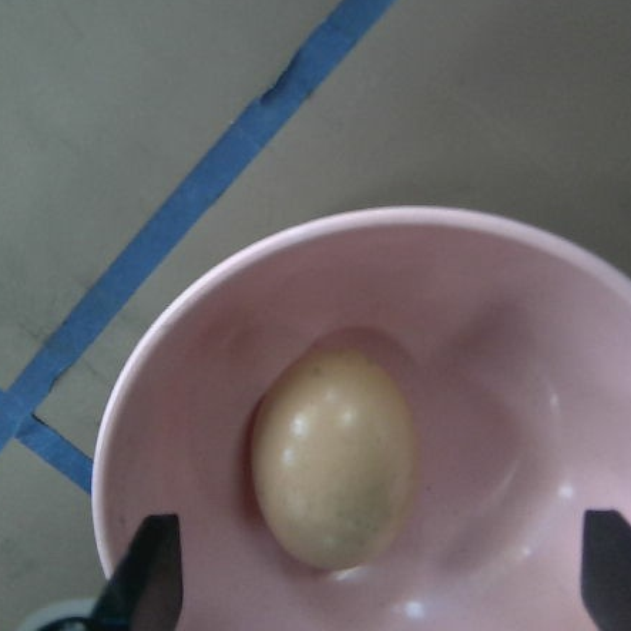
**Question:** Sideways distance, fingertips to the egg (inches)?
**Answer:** 0.4 left

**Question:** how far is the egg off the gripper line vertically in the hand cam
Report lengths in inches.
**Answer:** 0.9 up

